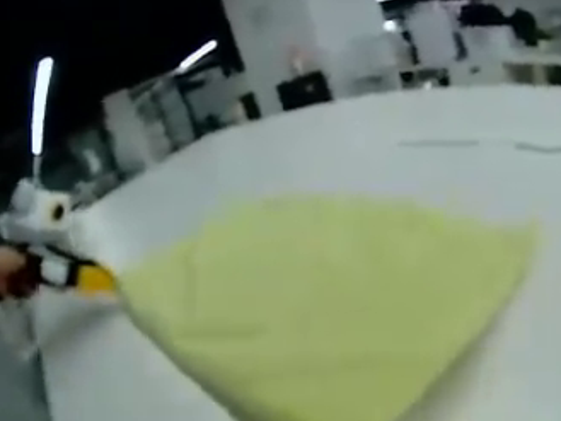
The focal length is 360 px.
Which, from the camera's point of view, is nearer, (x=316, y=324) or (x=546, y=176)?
(x=316, y=324)

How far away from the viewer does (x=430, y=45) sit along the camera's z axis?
2220mm

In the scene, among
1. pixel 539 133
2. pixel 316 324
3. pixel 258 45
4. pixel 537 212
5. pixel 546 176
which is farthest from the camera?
pixel 258 45

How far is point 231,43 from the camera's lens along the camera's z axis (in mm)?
3390

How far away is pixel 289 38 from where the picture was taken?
2893 mm

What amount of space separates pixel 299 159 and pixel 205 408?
0.513 m

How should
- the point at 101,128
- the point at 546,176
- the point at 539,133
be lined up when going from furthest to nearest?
the point at 101,128
the point at 539,133
the point at 546,176

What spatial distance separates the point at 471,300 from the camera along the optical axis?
17.6cm

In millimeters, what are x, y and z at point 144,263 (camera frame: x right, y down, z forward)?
(-183, 61, 450)

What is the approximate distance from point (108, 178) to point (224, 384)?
5917 mm

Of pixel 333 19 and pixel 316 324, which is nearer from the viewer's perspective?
pixel 316 324

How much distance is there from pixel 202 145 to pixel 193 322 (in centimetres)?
144.0

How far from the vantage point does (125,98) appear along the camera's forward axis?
5.418 metres

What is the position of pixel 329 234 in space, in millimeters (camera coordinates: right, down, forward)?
(42, 20, 303)

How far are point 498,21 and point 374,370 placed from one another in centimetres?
471.2

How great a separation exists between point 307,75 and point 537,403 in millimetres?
2925

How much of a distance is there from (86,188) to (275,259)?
18.865ft

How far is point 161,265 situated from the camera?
414 mm

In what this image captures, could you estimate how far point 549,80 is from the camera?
235.3 cm

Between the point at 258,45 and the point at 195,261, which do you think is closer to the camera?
the point at 195,261

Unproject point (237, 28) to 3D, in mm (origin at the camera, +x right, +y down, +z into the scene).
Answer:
(-495, -1831, 3227)

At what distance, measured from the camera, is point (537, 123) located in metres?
0.462

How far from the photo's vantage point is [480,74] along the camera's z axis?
6.551 ft
